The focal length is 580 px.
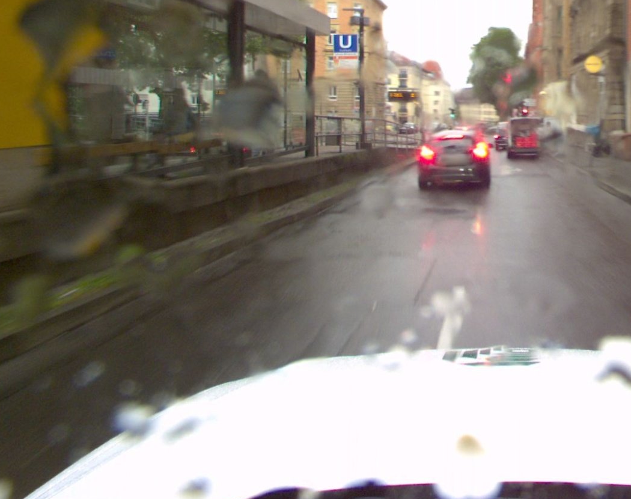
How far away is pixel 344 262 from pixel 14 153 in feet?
10.9

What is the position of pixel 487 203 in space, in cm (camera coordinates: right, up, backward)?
(344, 83, -1141)

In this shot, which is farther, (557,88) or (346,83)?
(346,83)

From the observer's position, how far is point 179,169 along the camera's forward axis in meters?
7.88

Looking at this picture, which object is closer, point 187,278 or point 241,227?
point 187,278

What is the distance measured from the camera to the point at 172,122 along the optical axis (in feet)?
26.8

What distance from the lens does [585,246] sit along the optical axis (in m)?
7.07

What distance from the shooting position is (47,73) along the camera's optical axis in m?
5.64

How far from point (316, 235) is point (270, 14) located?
370 cm

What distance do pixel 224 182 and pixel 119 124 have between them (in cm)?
173

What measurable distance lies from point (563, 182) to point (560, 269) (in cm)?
948

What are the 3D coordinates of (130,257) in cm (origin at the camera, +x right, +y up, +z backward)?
(-179, -2, -696)

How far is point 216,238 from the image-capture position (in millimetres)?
8271

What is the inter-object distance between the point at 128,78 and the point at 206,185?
5.75 feet

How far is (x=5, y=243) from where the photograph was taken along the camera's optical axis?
5327 millimetres

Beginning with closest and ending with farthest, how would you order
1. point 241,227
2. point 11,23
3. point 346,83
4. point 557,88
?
point 11,23 < point 241,227 < point 557,88 < point 346,83

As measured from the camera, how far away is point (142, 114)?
7232 millimetres

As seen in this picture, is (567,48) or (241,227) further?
(567,48)

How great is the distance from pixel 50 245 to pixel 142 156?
1.93 m

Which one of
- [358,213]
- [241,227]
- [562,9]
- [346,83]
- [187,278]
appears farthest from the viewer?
[346,83]

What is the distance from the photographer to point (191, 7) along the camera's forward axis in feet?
25.5

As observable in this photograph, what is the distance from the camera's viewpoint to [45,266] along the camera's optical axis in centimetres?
589

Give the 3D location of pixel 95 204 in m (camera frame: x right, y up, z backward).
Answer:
(-1.98, 0.49, -6.41)
